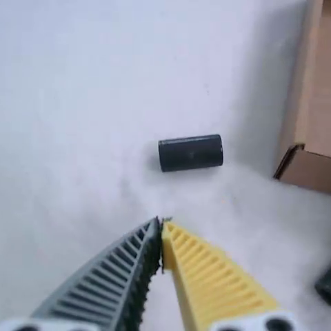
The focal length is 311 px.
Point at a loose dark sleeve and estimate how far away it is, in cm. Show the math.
Position in the image: (190, 152)
Edge pixels: (159, 156), (222, 150)
Size in the image = √((222 - 159)² + (156 - 150)²) = 63 px
True size ≈ 3.5 cm
Distance from the camera = focal length × true size / size in the image = 311 × 3.5 / 63 = 17.3 cm
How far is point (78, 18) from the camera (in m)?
0.24
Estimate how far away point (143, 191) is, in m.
0.18
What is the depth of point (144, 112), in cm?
19.9
